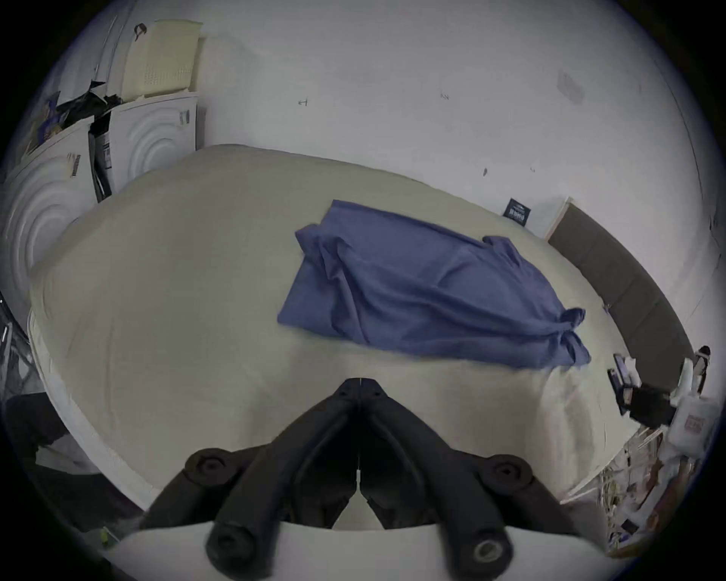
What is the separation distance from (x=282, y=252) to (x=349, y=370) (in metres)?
0.21

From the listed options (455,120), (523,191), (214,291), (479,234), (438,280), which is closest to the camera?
(214,291)

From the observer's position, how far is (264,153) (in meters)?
0.80

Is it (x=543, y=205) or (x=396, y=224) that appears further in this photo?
(x=543, y=205)

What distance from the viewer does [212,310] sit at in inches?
8.36

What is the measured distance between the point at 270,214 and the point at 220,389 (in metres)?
0.34

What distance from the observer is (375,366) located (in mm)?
221

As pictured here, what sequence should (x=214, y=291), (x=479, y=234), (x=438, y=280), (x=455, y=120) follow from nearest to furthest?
(x=214, y=291)
(x=438, y=280)
(x=479, y=234)
(x=455, y=120)

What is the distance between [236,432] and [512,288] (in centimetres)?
51.9

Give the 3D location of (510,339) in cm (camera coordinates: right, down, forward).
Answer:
(22.7, 7.5, 27.5)

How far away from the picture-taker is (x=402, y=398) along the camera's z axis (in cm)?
20.1

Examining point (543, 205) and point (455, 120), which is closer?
point (455, 120)

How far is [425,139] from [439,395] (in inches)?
42.03

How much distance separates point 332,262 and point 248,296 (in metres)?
0.13

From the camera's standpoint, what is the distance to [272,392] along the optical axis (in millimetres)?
176

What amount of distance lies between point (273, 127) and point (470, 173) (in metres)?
1.04

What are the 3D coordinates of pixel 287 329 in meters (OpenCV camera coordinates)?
(-0.083, 0.042, 0.225)

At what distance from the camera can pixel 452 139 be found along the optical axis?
81.2cm

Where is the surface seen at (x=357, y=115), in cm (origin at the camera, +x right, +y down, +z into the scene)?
(-2.6, -82.4, 78.2)

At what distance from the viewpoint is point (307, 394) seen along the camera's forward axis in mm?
183

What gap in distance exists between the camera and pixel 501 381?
237 millimetres

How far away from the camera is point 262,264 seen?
0.932ft

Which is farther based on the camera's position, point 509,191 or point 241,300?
point 509,191
